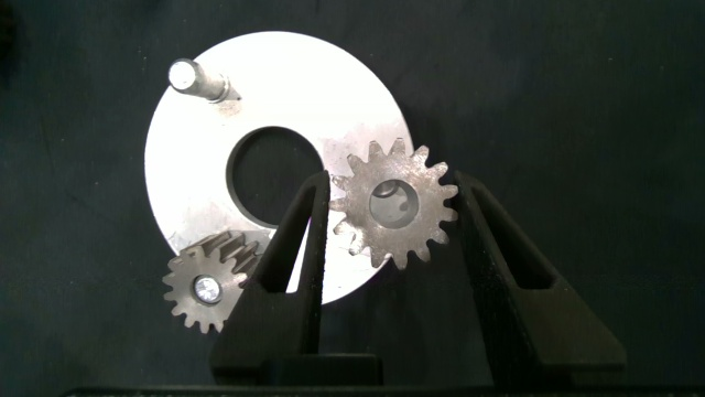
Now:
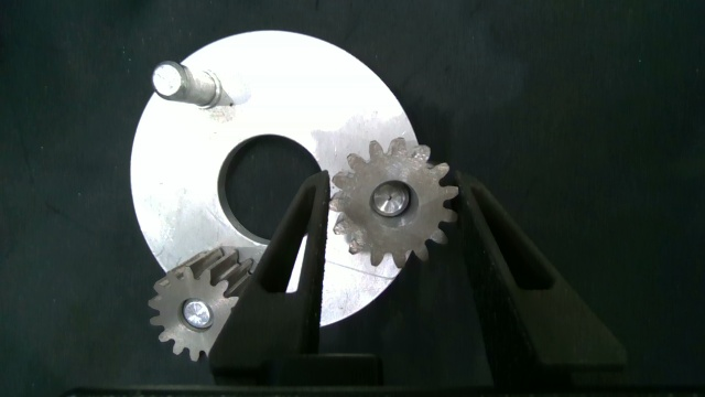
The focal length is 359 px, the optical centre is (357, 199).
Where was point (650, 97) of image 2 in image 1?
[621, 92]
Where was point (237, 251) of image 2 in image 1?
[243, 234]
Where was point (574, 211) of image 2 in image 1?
[553, 197]
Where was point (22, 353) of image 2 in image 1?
[42, 332]
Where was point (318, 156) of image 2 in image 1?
[318, 145]
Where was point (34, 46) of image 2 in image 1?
[57, 46]
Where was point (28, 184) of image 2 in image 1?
[49, 174]
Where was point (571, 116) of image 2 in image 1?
[549, 109]
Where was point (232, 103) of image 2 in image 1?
[240, 97]
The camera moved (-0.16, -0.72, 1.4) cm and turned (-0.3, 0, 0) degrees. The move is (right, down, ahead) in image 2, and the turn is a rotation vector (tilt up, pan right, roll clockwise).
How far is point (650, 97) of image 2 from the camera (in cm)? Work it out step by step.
In image 1: (621, 92)
Lens distortion: small
Without the rotation = (621, 92) rotated by (0.3, 0, 0) degrees = (621, 90)
Disparity in x = 621 - 650 = -29 px
Pixels from centre = 621 - 357 = 264 px
Depth = (focal length * move right - pixels from centre * move ahead) / disparity = (359 * (-0.16) - 264 * 1.4) / (-29) = (-57.44 - 369.6) / (-29) = -427.04 / (-29) = 14.7 cm
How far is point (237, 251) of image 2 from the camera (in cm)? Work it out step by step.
In image 1: (243, 234)
Lens distortion: small
Without the rotation = (243, 234) rotated by (0.3, 0, 0) degrees = (243, 232)
Disparity in y = 232 - 251 = -19 px
Pixels from centre = 232 - 199 = 33 px
Depth = (focal length * move down - pixels from centre * move ahead) / disparity = (359 * (-0.72) - 33 * 1.4) / (-19) = (-258.48 - 46.2) / (-19) = -304.68 / (-19) = 16.0 cm
